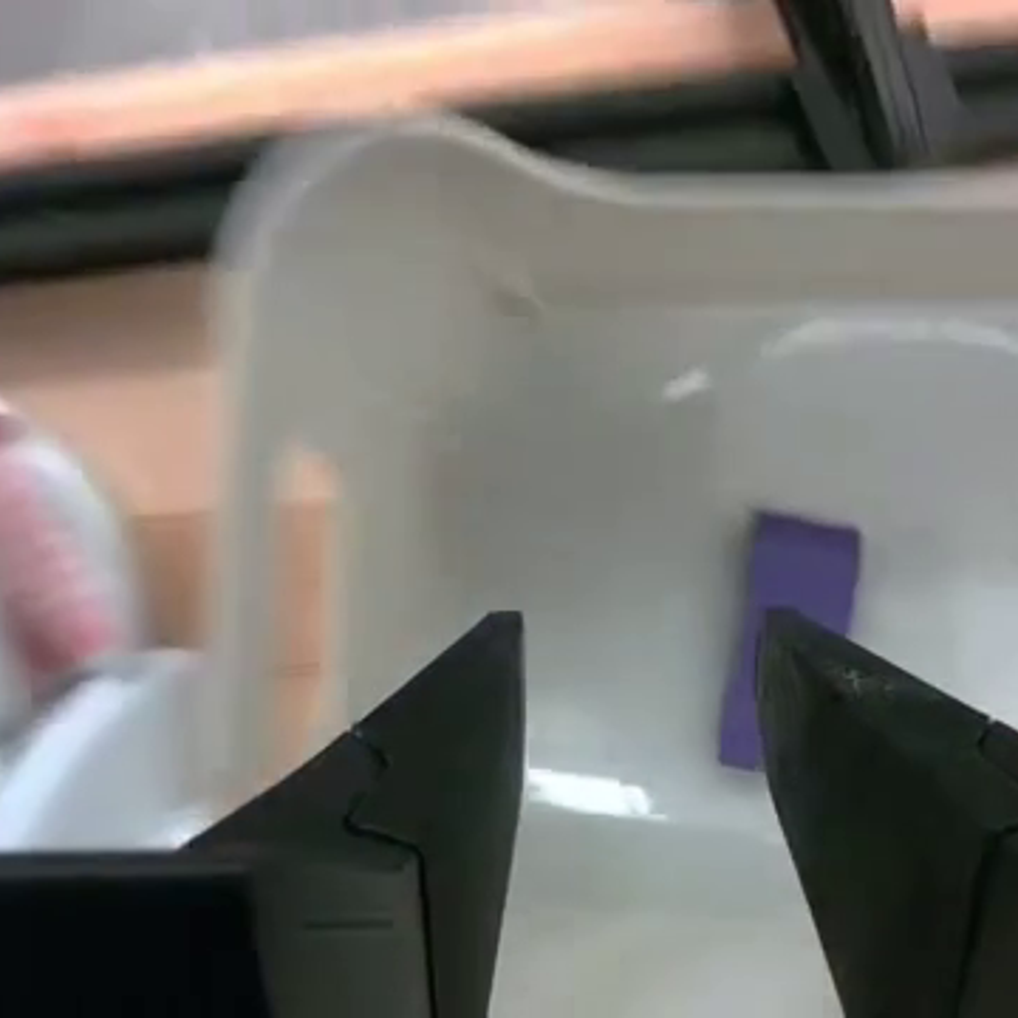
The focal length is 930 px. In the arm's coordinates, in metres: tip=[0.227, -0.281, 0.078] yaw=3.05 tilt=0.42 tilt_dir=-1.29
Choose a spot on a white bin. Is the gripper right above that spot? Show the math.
White bin: pixel (858, 369)
Spot straight below the gripper: (683, 608)
Offset right in the image ~ 0.034 m
Offset up in the image ~ 0.046 m
Image right, in the arm's axes = (cos(yaw), sin(yaw)) = (cos(3.05), sin(3.05)) = (-0.996, 0.091)
Image up, in the arm's axes = (-sin(yaw), cos(yaw)) = (-0.091, -0.996)
Move = offset right * image right + offset up * image up = 0.034 * (-0.996, 0.091) + 0.046 * (-0.091, -0.996) = (-0.038, -0.043) m
New position = tip + move = (0.227, -0.281) + (-0.038, -0.043) = (0.189, -0.324) m
Length of the move = sqrt((-0.038)**2 + (-0.043)**2) = 0.057 m
Lined up (within 0.02 m)? 0.057 >= 0.02, so no
